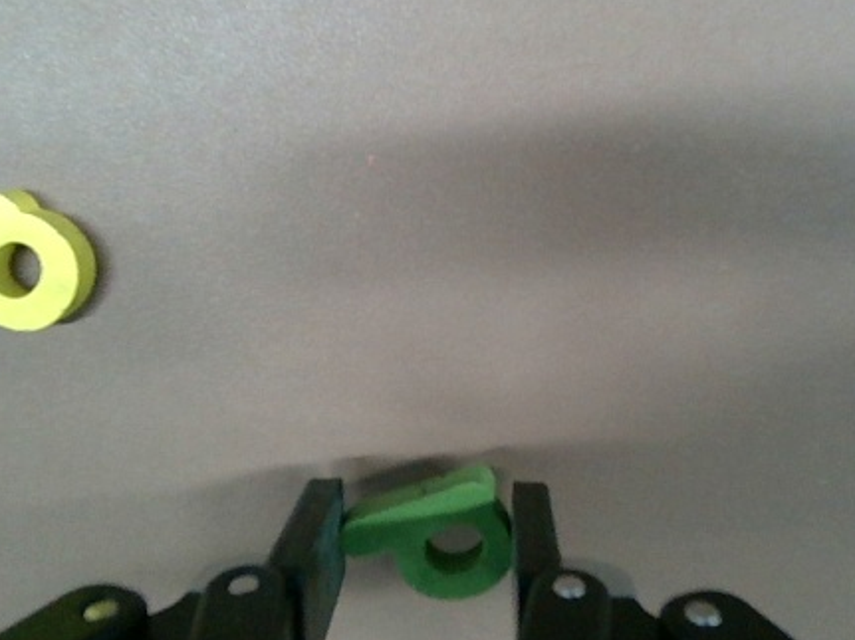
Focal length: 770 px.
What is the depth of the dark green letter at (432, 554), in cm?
15.5
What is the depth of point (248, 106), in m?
0.153
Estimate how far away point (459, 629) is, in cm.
17.7
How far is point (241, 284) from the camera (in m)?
0.160
